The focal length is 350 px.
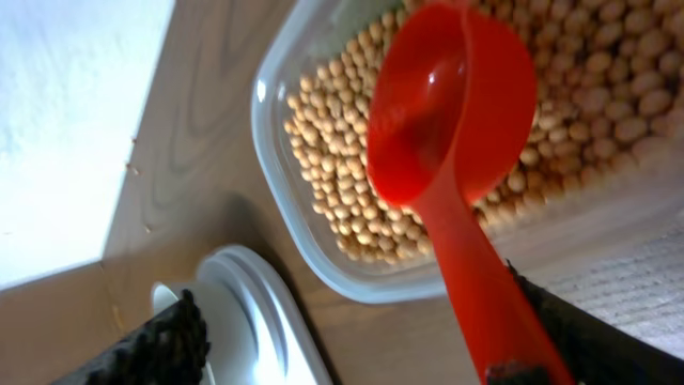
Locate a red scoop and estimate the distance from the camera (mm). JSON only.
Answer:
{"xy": [449, 97], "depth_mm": 113}

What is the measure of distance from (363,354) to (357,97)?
0.650 ft

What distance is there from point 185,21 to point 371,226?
0.314m

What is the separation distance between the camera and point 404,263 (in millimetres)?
140

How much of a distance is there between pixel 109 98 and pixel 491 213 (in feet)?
1.545

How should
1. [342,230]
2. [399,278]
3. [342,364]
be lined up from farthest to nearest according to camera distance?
[342,364]
[342,230]
[399,278]

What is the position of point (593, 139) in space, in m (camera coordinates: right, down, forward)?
(0.074, -0.015, 0.100)

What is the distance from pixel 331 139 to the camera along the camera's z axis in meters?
0.158

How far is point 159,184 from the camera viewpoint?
48.9 centimetres

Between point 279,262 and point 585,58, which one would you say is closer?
point 585,58

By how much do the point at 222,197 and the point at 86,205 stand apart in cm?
44.9

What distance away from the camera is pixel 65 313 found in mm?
875

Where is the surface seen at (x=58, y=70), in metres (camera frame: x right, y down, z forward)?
(-0.291, -0.125, 0.355)

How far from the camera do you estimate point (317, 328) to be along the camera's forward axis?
29.5 cm

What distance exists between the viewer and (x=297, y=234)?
0.532 ft

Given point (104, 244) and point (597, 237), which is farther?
point (104, 244)

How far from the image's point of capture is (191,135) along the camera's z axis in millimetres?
386

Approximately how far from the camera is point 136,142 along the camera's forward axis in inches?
20.70
